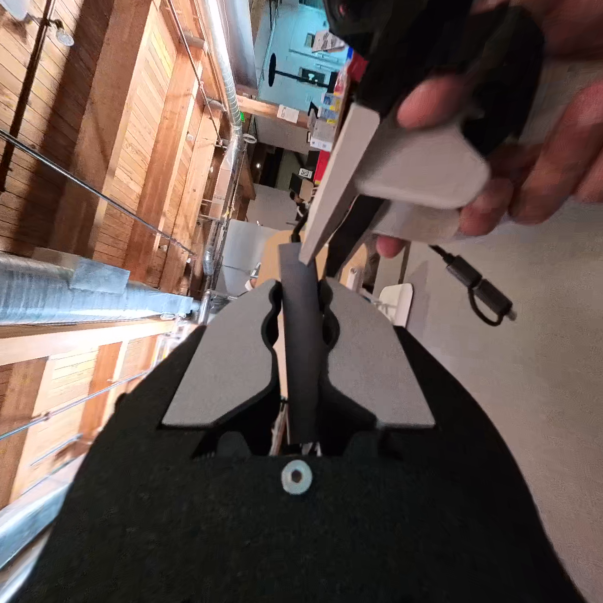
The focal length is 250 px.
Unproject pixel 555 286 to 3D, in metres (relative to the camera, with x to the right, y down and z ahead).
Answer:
(0.237, -0.014, 0.237)

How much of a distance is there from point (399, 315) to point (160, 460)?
521 mm

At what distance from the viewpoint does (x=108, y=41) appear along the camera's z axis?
9.095 feet

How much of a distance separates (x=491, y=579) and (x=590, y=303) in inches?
10.62

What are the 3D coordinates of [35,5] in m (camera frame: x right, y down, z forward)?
(-2.199, -2.445, 2.092)

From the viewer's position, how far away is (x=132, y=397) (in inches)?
2.68

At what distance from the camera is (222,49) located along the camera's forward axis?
385.0 centimetres

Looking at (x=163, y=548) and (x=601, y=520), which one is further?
(x=601, y=520)

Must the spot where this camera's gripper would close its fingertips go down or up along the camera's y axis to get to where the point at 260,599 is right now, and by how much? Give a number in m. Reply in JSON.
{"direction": "down", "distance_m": 0.053}

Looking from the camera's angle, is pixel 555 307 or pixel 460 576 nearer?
pixel 460 576

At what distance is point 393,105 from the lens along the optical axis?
95 millimetres

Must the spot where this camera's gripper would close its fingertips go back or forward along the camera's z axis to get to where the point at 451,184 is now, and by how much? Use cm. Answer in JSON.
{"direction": "back", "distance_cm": 4.8}

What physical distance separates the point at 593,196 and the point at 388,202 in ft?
0.286

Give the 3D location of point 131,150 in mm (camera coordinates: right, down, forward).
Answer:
(-2390, -2112, 3548)

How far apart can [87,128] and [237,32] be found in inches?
121.38

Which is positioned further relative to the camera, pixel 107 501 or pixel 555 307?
pixel 555 307

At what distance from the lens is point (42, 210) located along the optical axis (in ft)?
8.335

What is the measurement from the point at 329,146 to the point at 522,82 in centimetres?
287.7

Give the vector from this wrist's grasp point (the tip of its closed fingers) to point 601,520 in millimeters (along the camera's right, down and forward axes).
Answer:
(205, 159, 29)

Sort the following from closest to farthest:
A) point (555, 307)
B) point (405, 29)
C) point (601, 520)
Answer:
point (405, 29) → point (601, 520) → point (555, 307)

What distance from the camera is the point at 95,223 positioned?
274.8 centimetres

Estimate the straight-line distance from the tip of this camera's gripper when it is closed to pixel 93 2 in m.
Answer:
4.389

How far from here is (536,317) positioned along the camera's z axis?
0.247 m

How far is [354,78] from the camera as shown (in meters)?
2.461

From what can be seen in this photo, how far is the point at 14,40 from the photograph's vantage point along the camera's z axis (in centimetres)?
200.7

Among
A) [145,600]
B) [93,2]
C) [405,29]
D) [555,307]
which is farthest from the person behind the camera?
[93,2]

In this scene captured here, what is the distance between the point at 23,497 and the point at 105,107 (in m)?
4.205
